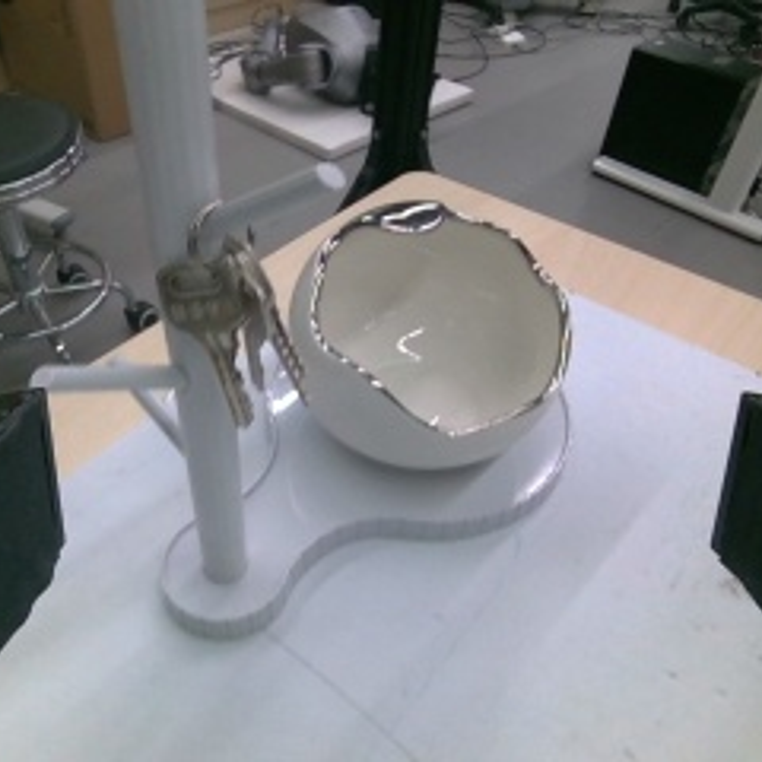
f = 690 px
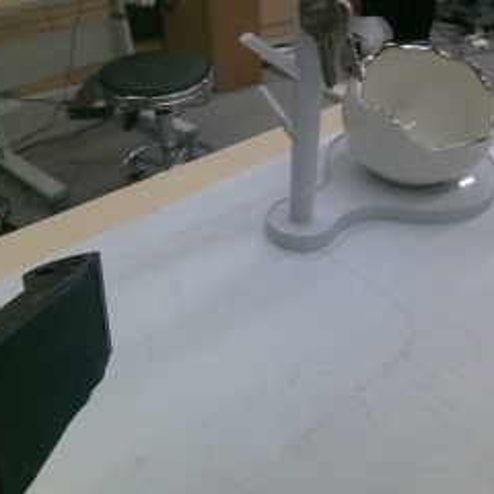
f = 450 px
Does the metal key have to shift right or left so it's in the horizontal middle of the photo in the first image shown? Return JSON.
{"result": "right"}
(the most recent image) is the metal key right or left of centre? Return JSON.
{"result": "right"}
